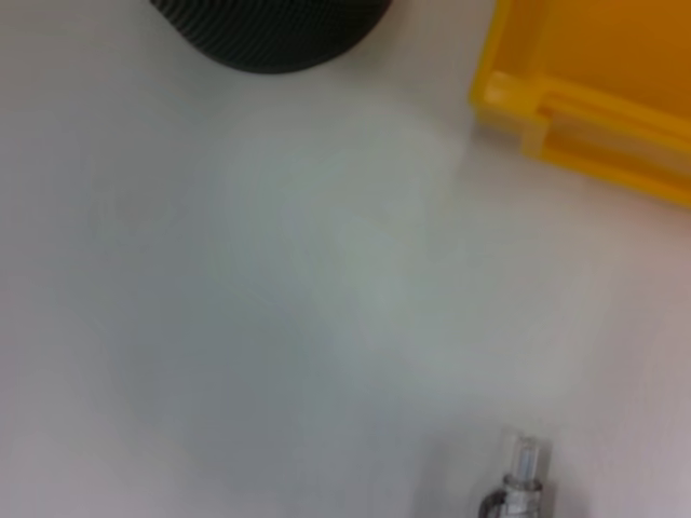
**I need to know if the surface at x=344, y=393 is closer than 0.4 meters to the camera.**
yes

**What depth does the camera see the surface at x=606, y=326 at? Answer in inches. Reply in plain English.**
Relative to the camera, the surface at x=606, y=326 sits at a depth of 7.4 inches.

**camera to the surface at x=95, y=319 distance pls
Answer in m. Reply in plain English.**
The distance from the camera to the surface at x=95, y=319 is 0.206 meters.

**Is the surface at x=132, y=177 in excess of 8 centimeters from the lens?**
yes

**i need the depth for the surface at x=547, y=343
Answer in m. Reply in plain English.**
The estimated depth of the surface at x=547, y=343 from the camera is 0.191 meters.

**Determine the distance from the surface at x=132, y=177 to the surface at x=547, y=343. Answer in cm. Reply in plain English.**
As the crow flies, the surface at x=132, y=177 to the surface at x=547, y=343 is 13.6 centimeters.

